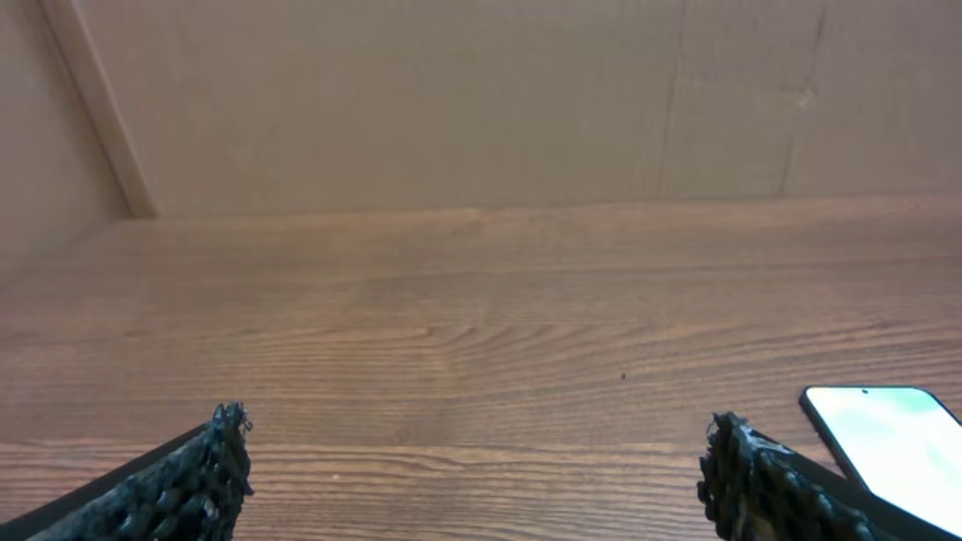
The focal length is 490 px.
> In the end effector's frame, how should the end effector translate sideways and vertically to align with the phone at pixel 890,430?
right by 240 mm, down by 136 mm
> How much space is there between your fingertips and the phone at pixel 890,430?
311 mm
